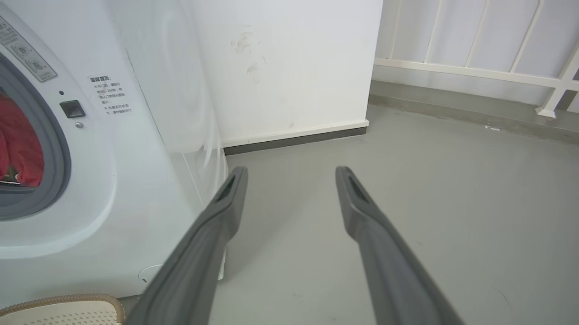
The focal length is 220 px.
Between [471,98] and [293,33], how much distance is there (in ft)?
3.679

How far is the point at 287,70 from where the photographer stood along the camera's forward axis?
0.870 metres

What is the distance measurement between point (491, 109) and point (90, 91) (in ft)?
5.128

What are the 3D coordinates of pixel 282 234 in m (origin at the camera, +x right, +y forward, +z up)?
(-0.016, 0.669, -0.225)

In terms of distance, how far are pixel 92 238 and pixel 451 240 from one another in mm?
843

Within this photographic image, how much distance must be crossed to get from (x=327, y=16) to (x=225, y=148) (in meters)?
0.668

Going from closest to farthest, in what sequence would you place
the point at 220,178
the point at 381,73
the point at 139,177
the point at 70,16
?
the point at 70,16, the point at 139,177, the point at 220,178, the point at 381,73

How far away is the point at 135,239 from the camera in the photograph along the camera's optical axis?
0.407 meters

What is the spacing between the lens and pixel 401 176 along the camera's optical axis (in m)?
0.838

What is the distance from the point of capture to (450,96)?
1.272m

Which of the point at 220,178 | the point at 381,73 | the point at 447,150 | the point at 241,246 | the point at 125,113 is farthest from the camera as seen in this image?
the point at 381,73

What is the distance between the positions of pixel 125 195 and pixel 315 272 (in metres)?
0.461

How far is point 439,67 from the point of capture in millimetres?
1280

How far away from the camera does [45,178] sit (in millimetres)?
327

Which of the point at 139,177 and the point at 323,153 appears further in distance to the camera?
the point at 323,153

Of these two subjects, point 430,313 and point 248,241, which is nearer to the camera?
point 430,313

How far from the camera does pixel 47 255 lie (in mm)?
389

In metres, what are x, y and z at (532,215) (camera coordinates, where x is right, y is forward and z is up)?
(0.751, 0.647, -0.173)

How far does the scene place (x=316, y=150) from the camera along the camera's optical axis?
102.3cm

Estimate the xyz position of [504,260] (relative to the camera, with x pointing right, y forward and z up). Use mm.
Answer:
(561, 549, -261)

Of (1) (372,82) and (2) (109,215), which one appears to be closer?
(2) (109,215)

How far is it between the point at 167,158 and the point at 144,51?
14.7cm

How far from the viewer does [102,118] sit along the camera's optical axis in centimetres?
27.6
